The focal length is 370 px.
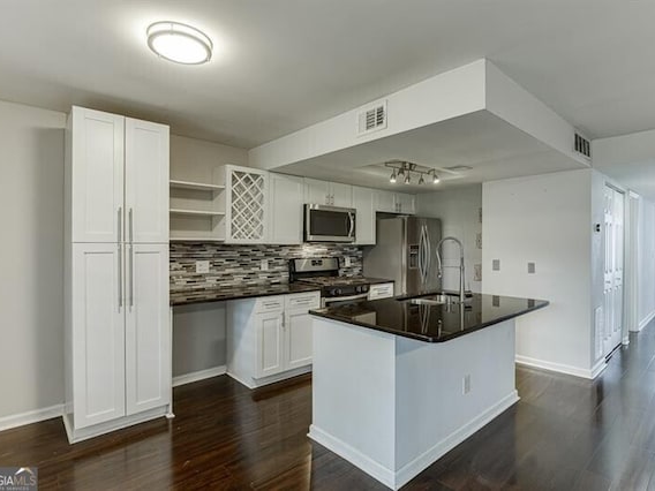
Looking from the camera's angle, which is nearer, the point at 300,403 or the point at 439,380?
the point at 439,380

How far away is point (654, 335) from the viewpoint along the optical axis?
5.31m

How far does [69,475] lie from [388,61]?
10.2ft

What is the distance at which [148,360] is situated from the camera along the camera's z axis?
2890 millimetres

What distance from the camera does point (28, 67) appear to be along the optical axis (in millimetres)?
2282

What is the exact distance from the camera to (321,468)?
224 centimetres

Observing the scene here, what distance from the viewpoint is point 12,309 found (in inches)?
111

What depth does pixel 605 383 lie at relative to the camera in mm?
3546

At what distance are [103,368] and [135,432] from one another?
1.75ft

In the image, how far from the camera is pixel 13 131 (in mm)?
2837

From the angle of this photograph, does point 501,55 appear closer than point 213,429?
Yes

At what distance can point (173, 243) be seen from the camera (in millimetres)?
3625

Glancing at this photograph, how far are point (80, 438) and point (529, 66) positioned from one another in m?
3.85

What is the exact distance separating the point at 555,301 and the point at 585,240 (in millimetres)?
717

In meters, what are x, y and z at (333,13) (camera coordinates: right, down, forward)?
(0.03, -1.09, 1.72)

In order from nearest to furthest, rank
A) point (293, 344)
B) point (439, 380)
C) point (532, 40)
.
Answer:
point (532, 40), point (439, 380), point (293, 344)

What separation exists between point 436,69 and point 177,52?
149 cm

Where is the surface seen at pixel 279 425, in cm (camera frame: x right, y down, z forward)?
(-36, 136, 278)

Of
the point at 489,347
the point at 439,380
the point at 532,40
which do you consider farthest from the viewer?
the point at 489,347

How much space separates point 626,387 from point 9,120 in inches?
226

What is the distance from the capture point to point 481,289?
4806 mm

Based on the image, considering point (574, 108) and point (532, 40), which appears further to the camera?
point (574, 108)

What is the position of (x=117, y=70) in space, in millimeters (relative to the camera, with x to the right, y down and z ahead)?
(-1311, -1089, 2317)
